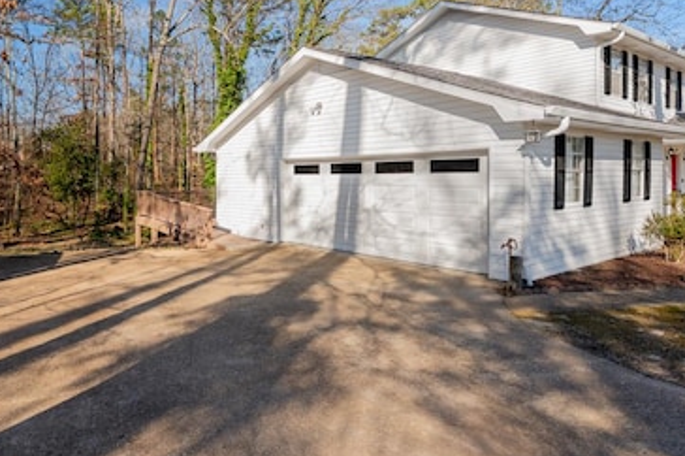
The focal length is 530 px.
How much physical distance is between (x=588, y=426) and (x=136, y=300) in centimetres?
582

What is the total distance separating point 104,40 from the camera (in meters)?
21.6

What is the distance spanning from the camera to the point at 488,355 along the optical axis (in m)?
5.95

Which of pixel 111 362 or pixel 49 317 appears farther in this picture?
pixel 49 317

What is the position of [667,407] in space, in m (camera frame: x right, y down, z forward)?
(2.49, 1.37, 4.83)

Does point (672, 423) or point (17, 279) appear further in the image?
point (17, 279)

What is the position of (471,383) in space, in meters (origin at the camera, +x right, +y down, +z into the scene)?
(1.09, 1.34, 5.13)

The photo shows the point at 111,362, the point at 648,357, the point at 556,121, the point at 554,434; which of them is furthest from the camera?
the point at 556,121

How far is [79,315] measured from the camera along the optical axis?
6.67 m

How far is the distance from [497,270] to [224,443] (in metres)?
6.77

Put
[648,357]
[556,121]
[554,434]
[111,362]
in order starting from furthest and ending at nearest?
[556,121] → [648,357] → [111,362] → [554,434]

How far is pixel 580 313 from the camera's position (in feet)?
25.5

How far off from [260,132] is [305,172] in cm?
188

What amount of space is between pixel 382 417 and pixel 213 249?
9.19 m

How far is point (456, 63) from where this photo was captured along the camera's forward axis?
1500cm

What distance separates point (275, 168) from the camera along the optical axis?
13466mm

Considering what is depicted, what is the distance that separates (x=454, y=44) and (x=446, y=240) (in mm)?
7151

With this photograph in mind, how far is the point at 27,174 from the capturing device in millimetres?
15056

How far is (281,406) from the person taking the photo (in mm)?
4406

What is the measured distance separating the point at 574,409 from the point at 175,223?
11.2m

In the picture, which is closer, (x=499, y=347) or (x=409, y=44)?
(x=499, y=347)

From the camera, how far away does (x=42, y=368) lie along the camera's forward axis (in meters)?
4.86

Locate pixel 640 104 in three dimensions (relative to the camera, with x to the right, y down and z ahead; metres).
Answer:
(7.39, -3.23, 14.51)
